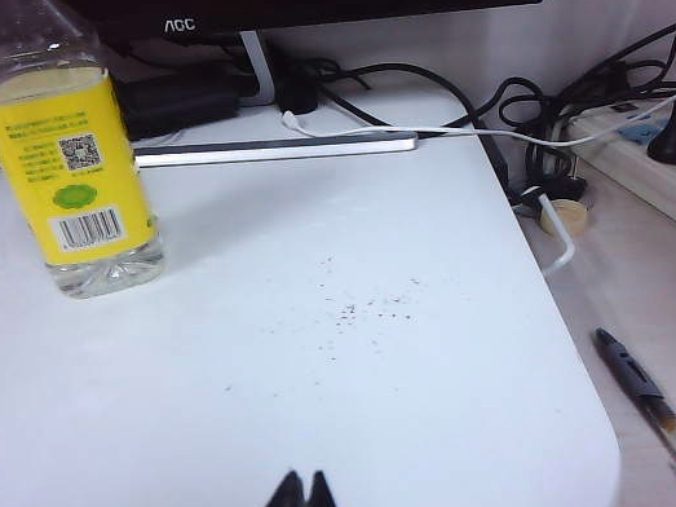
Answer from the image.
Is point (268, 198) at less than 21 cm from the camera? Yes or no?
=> no
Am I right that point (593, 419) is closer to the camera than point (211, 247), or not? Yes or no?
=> yes
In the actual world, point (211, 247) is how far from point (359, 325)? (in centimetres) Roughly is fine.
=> 12 cm
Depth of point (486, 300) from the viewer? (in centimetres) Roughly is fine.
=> 28 cm
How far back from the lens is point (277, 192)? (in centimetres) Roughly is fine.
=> 40 cm
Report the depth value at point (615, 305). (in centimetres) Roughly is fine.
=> 36 cm
